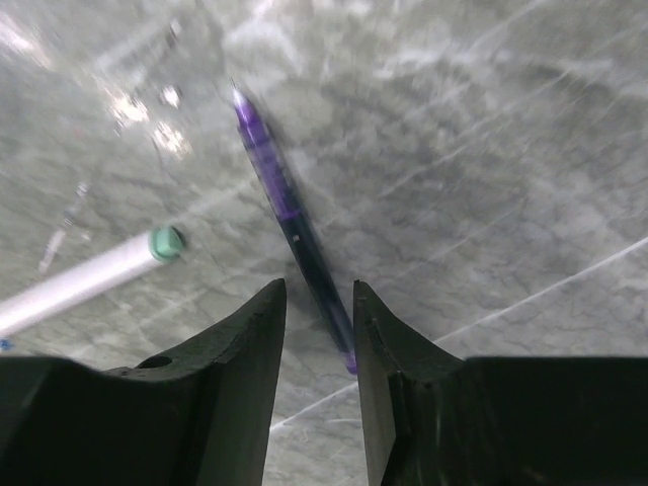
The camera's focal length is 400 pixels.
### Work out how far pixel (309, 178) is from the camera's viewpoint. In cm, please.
14.2 cm.

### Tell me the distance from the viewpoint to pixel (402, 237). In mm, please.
154 mm.

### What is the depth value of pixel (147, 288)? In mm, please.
155 mm.

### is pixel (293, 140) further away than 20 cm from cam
No.

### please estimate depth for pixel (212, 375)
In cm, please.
6.7 cm.

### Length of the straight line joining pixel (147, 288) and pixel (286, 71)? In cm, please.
9.7 cm.

